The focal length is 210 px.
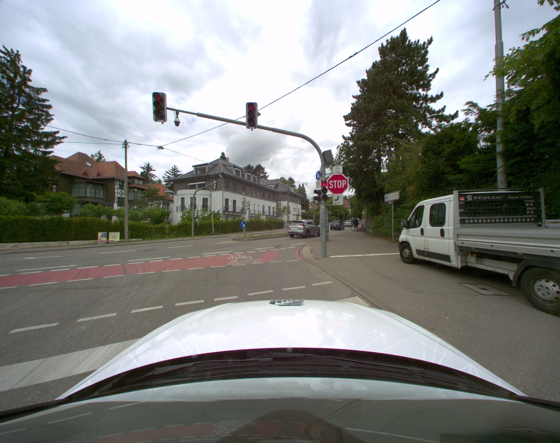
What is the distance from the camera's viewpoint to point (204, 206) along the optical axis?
118 ft

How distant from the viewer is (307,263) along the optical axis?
299 inches

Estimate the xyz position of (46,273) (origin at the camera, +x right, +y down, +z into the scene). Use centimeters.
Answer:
(-761, 167, 672)

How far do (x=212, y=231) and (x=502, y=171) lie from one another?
26.9 metres

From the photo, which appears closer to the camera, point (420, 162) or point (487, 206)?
point (487, 206)

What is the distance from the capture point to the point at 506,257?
13.9 feet

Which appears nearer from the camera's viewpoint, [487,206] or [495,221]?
[495,221]

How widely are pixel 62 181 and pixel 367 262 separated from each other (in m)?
53.7

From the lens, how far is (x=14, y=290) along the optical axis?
16.2 ft

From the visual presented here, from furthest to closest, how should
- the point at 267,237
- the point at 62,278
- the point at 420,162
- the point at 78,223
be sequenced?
the point at 78,223 → the point at 267,237 → the point at 420,162 → the point at 62,278

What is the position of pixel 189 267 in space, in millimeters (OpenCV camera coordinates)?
(-3210, 1578, 7116)

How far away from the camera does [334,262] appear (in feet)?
27.2

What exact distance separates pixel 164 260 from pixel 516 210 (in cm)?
1120

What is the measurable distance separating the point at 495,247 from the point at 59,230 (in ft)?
94.6

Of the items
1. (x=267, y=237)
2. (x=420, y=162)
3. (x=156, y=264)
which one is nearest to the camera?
(x=156, y=264)

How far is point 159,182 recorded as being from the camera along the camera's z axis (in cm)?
7353

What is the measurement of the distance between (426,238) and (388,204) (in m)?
9.80

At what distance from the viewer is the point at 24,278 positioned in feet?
20.0

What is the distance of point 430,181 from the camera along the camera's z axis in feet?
31.6

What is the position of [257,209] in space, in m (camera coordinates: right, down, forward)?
(-5.78, -2.40, 45.88)

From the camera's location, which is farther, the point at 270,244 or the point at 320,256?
the point at 270,244

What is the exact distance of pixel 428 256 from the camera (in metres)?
6.14

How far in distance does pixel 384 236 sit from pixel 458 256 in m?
11.1
